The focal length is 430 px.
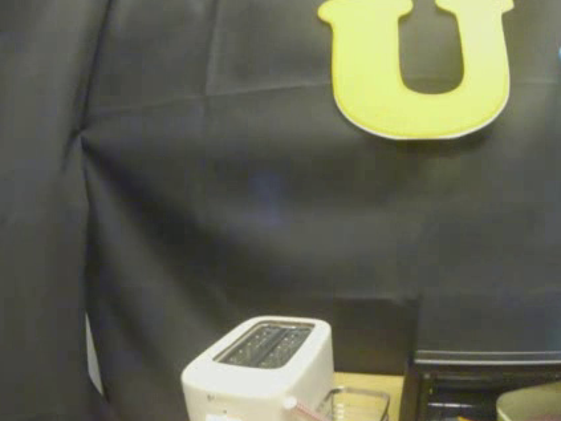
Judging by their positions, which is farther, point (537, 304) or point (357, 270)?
point (357, 270)

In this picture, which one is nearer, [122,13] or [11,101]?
[11,101]

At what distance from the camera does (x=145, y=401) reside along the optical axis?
0.80 m

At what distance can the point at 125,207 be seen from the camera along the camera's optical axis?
80.3cm

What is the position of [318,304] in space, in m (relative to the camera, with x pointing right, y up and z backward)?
(0.066, -0.187, -0.723)

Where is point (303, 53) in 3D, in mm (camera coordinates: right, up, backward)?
(34, 327, -731)

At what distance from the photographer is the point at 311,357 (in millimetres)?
442

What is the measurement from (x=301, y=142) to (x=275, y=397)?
0.49 m

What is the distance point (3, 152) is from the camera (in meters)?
0.60

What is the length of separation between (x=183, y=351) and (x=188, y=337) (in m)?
0.03

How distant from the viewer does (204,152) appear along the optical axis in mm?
771

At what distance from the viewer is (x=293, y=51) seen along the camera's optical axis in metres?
0.74

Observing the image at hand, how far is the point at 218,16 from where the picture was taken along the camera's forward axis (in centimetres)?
78.3

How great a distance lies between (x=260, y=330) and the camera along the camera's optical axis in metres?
0.54

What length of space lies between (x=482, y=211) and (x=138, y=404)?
0.82m

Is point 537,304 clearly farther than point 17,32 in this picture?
No

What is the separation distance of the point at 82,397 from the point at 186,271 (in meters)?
0.36

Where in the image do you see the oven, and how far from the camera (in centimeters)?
[559, 353], 31.3 centimeters
